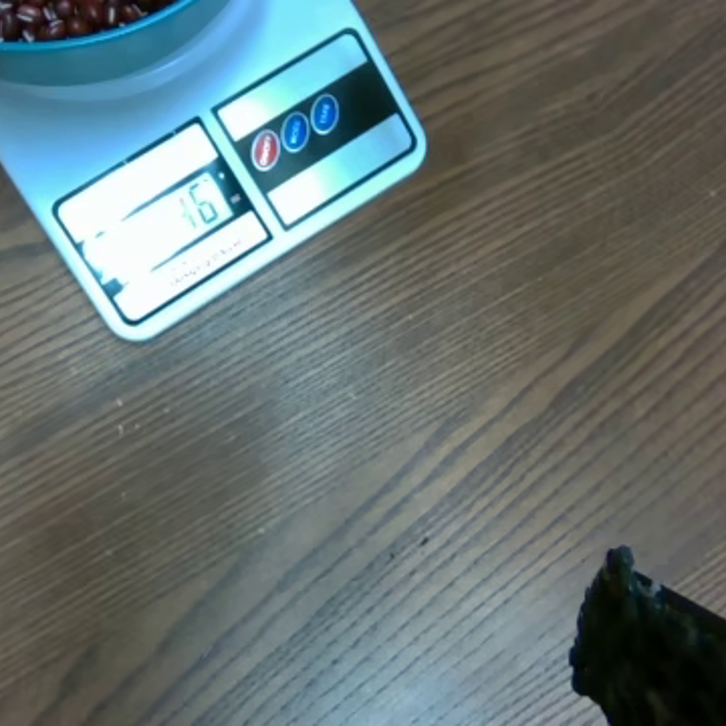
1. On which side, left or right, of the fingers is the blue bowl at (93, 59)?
left
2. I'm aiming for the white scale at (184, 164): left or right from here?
left
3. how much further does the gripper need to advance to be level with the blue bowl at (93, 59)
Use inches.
around 5.9 inches
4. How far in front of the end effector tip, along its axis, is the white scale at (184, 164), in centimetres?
around 19.4 centimetres
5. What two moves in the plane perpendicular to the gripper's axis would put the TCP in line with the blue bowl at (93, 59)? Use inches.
left 2.3 inches; up 2.7 inches
